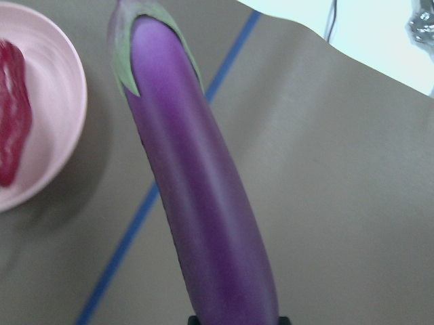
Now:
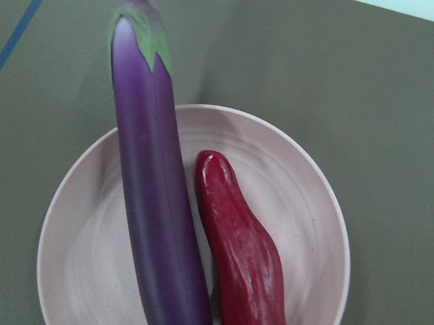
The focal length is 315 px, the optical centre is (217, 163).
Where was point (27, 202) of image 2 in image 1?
out of view
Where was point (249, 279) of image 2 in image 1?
out of view
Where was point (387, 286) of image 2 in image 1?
[112, 137]
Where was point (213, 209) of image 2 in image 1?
out of view
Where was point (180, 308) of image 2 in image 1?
out of view
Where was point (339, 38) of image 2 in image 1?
out of view
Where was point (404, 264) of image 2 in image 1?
[127, 125]
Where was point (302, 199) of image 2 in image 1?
[66, 70]
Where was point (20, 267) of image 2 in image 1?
out of view
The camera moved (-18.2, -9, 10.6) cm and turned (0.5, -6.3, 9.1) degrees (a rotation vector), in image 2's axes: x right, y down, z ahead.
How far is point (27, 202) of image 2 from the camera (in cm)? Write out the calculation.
Match in image 1: out of view, so can't triangulate
Depth by eye ≈ 25.2 cm
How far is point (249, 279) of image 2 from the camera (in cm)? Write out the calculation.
Match in image 1: out of view, so can't triangulate
Depth by eye ≈ 18.1 cm
